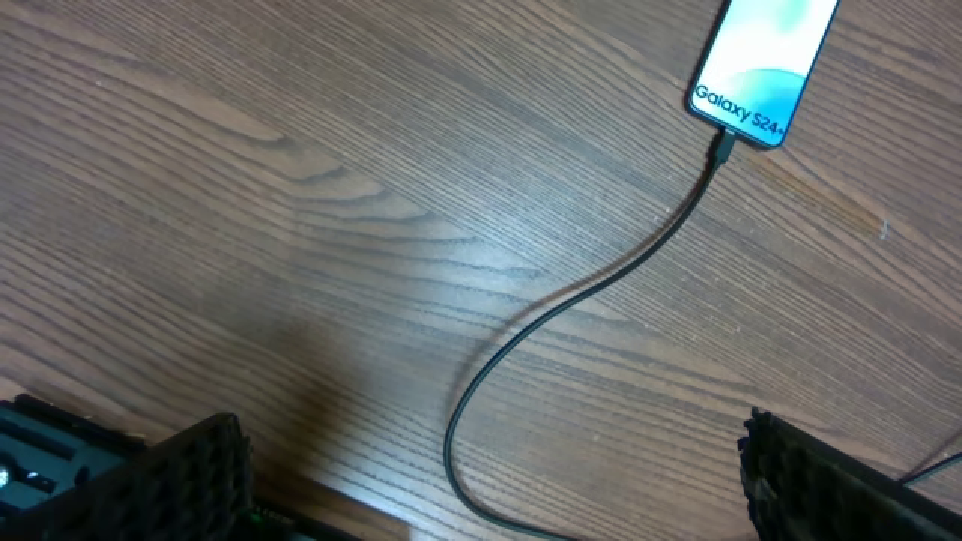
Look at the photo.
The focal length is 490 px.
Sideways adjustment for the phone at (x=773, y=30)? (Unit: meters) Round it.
0.20 meters right
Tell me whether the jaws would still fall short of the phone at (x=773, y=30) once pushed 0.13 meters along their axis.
yes
